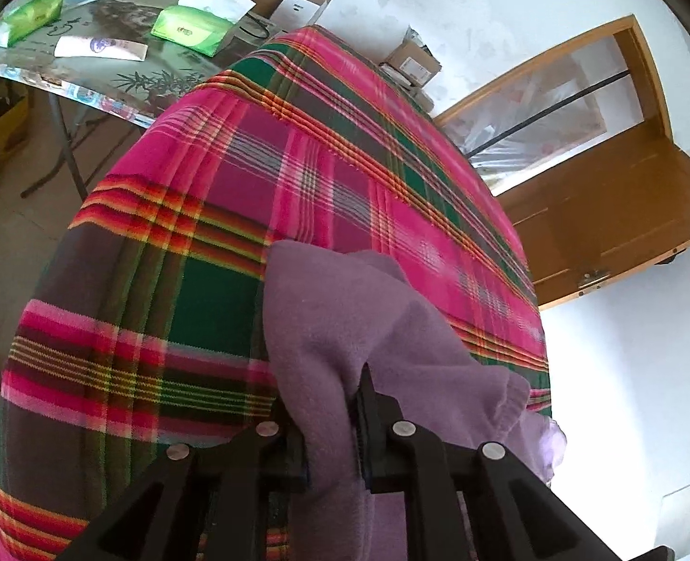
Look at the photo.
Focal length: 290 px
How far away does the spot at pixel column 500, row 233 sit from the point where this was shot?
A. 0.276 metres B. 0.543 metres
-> B.
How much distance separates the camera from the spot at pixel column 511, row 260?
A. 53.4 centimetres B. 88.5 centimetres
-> A.
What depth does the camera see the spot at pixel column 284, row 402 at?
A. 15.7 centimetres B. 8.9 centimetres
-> B.
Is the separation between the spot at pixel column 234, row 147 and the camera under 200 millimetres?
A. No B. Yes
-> B.
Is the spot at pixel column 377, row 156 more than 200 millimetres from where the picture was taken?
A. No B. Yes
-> B.
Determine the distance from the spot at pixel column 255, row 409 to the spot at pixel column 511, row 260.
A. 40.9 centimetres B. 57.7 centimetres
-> B.
